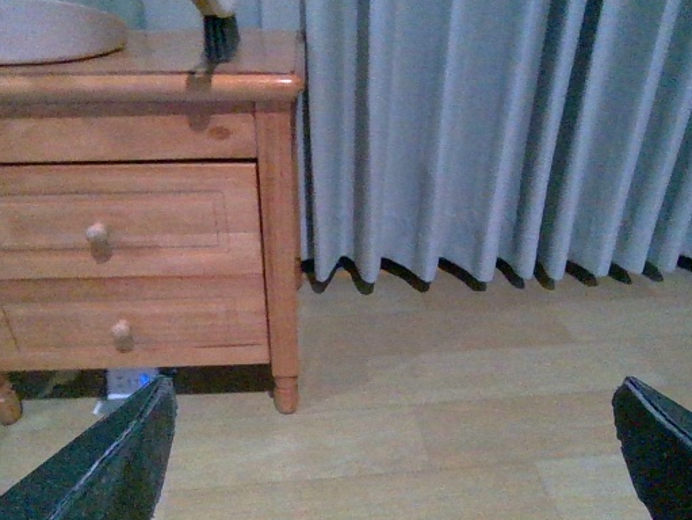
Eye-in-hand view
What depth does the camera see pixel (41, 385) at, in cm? about 89.9 cm
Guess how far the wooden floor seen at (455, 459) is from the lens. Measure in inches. about 31.3 in
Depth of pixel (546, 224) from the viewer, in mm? about 1091 mm
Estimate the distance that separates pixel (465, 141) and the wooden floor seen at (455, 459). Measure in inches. about 21.5 in
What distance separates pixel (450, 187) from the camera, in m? about 1.014 m
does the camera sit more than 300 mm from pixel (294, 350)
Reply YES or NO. YES
